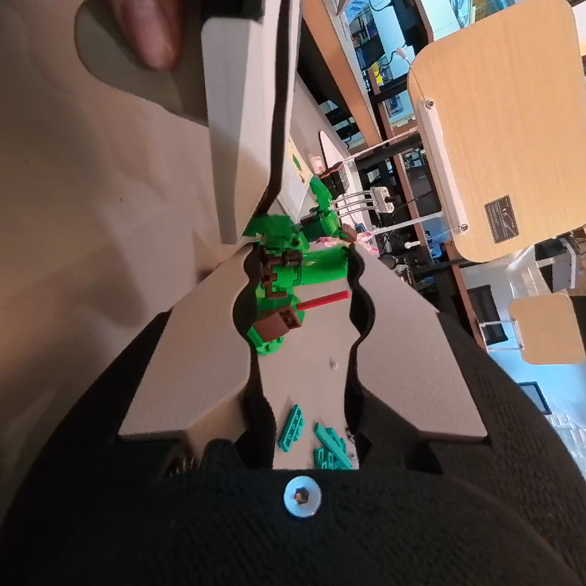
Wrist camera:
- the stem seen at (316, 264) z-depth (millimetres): 142
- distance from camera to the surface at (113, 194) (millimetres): 143
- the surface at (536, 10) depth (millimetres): 401
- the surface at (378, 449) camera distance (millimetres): 62
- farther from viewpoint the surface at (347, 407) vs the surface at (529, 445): surface at (347, 407)
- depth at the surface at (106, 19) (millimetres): 89
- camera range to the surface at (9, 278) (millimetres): 103
